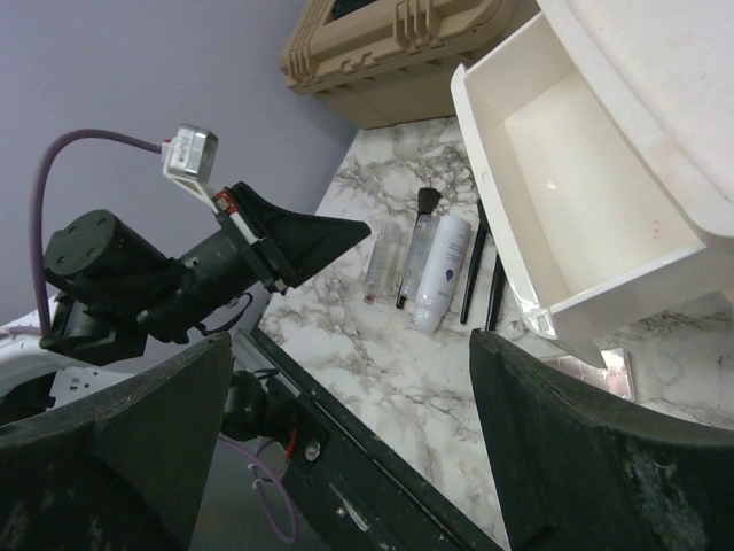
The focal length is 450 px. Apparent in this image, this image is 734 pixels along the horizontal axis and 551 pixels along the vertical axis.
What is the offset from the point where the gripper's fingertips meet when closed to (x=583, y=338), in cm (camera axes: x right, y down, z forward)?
(13.9, 1.8, 13.1)

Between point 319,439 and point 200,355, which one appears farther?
point 319,439

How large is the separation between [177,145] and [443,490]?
17.50 inches

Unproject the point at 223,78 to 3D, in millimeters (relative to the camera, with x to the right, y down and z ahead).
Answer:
(-264, -358, 798)

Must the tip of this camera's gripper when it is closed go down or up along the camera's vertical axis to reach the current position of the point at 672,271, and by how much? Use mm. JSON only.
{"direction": "up", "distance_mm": 23}

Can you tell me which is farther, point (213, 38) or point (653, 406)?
point (213, 38)

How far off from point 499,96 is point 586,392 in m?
0.373

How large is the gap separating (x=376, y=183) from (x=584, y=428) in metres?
0.768

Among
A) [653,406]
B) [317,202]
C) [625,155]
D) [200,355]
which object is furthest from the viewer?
[317,202]

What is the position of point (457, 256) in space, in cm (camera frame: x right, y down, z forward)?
(11.2, -2.9, 58.4)

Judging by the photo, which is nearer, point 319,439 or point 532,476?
point 532,476

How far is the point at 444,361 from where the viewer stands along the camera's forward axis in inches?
22.39

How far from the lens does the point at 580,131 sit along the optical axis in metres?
0.360

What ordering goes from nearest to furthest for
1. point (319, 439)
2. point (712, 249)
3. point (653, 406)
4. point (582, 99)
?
point (712, 249) → point (582, 99) → point (653, 406) → point (319, 439)

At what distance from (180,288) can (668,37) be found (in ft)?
1.237

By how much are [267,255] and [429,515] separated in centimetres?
35.2

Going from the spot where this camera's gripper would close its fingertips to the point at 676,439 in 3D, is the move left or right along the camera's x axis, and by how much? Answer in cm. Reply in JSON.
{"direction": "right", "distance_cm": 4.1}

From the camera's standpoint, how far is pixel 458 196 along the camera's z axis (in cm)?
66.0

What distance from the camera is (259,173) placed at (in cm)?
88.6

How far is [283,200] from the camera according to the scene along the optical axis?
0.931m

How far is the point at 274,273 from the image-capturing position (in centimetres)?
37.5

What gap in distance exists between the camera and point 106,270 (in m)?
0.321

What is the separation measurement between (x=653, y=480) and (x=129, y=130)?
851 millimetres

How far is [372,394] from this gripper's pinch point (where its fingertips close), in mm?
503

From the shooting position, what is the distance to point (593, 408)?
0.079 m

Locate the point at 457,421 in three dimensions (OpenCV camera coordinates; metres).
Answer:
(0.101, 0.168, 0.526)

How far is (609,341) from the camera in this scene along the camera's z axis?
44.3cm
